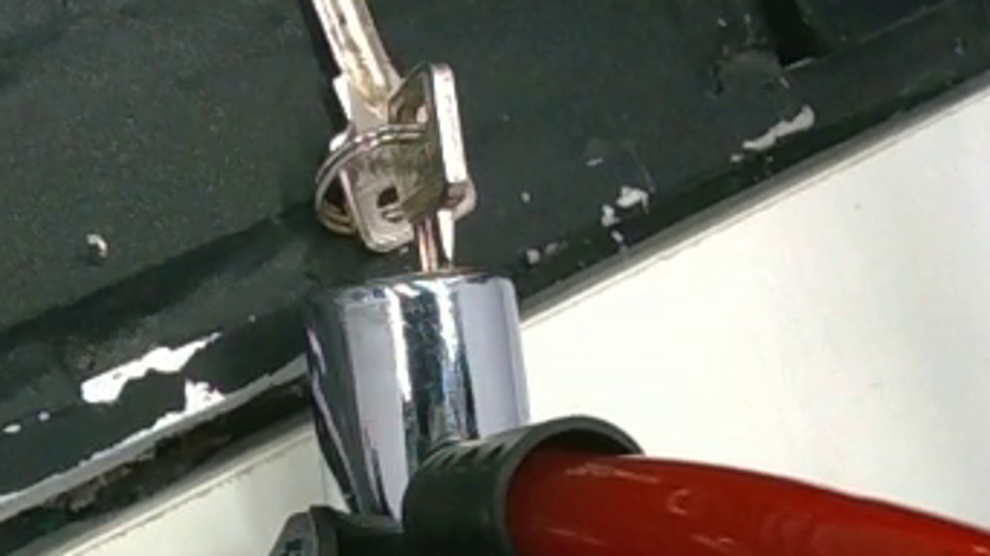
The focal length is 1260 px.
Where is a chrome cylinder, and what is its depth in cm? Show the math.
Location: (412, 340)
Endpoints: (315, 405), (525, 384)
Apparent size = √((525 − 315)² + (405 − 384)²) = 211 px
Real size ≈ 2.3 cm
Depth = focal length × real size ÷ apparent size = 1260 × 2.3 ÷ 211 = 13.7 cm
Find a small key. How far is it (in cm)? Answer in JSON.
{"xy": [398, 192], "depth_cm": 16.1}
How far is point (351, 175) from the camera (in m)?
0.16
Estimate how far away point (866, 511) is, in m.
0.08
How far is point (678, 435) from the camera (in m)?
0.19
